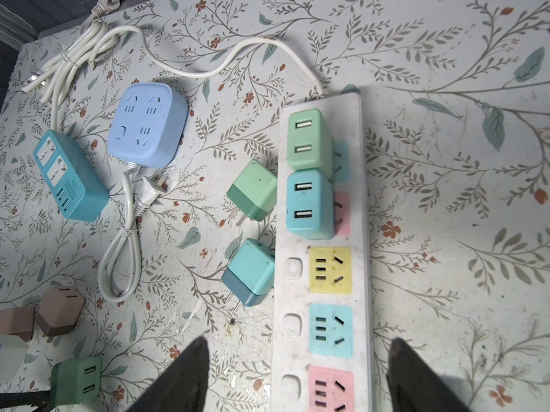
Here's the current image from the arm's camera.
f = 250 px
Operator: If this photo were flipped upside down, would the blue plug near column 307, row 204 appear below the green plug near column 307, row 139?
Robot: No
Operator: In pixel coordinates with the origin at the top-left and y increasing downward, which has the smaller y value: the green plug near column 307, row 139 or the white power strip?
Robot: The green plug
